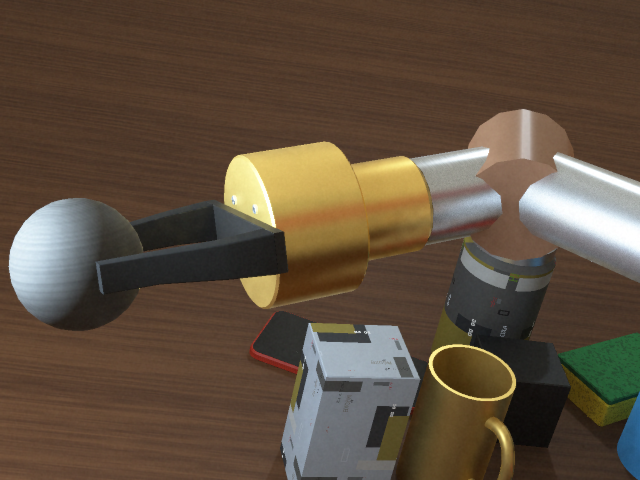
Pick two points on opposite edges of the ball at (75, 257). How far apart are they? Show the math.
True size ≈ 6.5 cm
Edges: (68, 329), (82, 198)
Size in pixels = √((82 - 68)² + (329 - 198)²) = 132 px
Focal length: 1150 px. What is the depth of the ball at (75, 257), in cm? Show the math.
Depth = focal length · true size / size in pixels = 1150 · 6.5 / 132 = 56.6 cm
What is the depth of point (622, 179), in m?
0.608
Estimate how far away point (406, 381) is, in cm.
83.1
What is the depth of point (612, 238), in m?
0.588
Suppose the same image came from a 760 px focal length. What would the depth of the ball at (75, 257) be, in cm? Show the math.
Depth = focal length · true size / size in pixels = 760 · 6.5 / 132 = 37.4 cm
